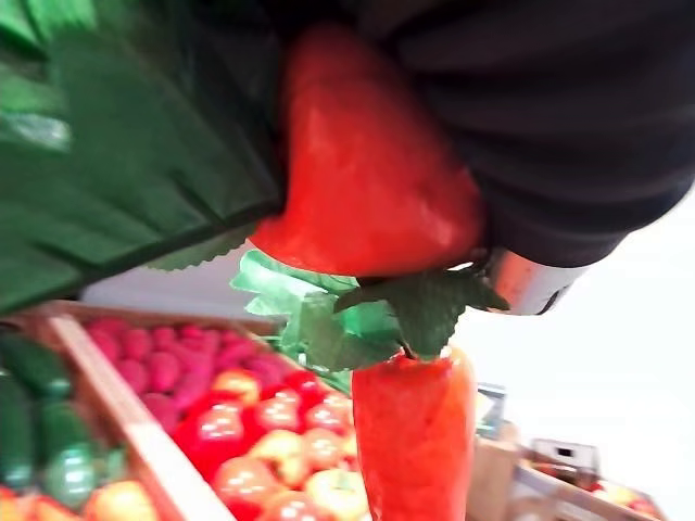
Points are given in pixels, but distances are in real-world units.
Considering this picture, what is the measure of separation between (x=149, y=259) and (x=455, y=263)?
8.9 centimetres

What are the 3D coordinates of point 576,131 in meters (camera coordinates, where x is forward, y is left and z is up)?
(0.073, -0.049, 0.031)

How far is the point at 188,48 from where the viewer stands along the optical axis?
0.244ft

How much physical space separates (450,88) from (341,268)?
2.10 inches

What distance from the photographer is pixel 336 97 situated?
0.088 metres

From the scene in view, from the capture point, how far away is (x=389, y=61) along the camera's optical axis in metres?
0.076

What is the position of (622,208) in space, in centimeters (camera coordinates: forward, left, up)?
(8.6, -7.0, 1.6)

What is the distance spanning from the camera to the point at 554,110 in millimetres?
71

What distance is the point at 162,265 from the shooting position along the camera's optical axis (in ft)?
0.410

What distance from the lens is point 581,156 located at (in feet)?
0.256

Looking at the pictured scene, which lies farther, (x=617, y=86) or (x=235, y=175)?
(x=235, y=175)

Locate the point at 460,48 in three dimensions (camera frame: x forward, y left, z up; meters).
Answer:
(0.070, -0.022, 0.047)

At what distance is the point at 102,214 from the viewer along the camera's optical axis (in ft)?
0.271

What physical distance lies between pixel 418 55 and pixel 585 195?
0.177ft

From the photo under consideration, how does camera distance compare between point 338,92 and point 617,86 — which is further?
point 338,92

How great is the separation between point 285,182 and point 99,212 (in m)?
0.047

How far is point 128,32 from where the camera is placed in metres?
0.066

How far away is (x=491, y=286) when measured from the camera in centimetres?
11.0

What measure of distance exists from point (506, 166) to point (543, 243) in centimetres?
2.4

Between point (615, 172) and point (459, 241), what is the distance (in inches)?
1.51
